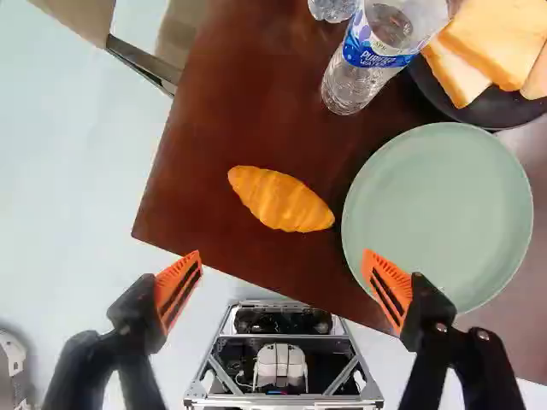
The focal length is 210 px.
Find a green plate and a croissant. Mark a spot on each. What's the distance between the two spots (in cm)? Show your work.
Green plate: at (436, 213), depth ≈ 27.8 cm
Croissant: at (281, 201), depth ≈ 23.7 cm
Offset across the image ≈ 21.2 cm
Depth offset = 27.8 - 23.7 = 4.1 cm
Distance = √(offset across the image² + depth offset²) = √(21.2² + 4.1²) = 21.6 cm
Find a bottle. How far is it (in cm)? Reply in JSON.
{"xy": [363, 68], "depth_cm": 17.2}
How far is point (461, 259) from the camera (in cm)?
28.3
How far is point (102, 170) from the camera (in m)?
1.025
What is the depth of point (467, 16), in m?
0.219
